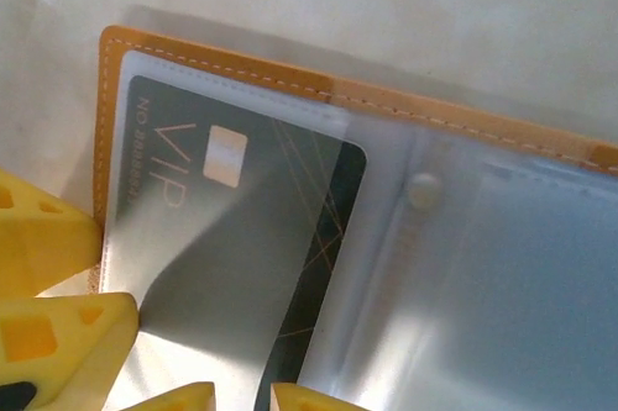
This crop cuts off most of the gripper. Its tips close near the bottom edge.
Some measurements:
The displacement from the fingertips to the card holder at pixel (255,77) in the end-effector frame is 0.2 centimetres to the right, 5.6 centimetres up and 3.4 centimetres forward.
